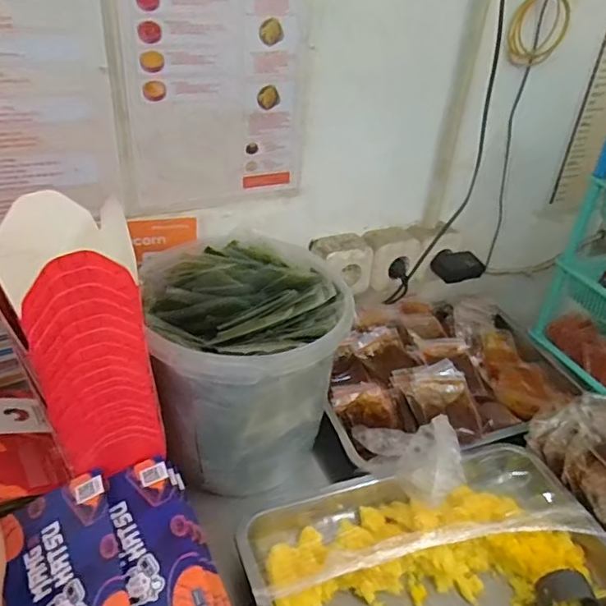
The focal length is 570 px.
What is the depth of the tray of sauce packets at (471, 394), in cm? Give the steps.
Endpoints: (338, 437), (578, 384)
True span: about 36.0 cm
Span in the image = sqrt((578 - 338)^2 + (437 - 384)^2) = 246 px
Distance = focal length * true span / span in the image = 570 * 36.0 / 246 = 83.4 cm
